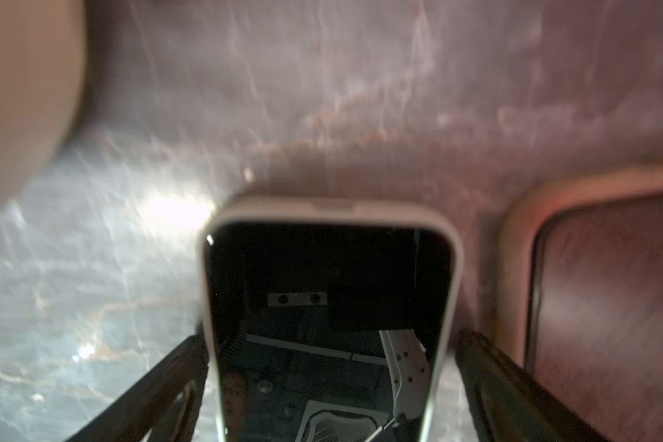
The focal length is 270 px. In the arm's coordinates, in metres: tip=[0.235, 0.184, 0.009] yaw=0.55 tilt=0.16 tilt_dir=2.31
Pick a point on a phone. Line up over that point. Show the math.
Phone: at (333, 277)
Spot straight below the gripper: (331, 353)
Offset right in the image ≈ 0.000 m
Offset up in the image ≈ 0.031 m
Image right, in the arm's axes = (cos(yaw), sin(yaw)) = (cos(0.55), sin(0.55)) = (0.853, 0.523)
Image up, in the arm's axes = (-sin(yaw), cos(yaw)) = (-0.523, 0.853)
Move = offset right × image right + offset up × image up = 0.000 × (0.853, 0.523) + 0.031 × (-0.523, 0.853) = (-0.016, 0.026) m
Goal = tip + move = (0.235, 0.184) + (-0.016, 0.026) = (0.219, 0.210) m
Distance to move = √((-0.016)² + 0.026²) = 0.031 m
Already lined up (within 0.02 m)? 0.031 ≥ 0.02, so no
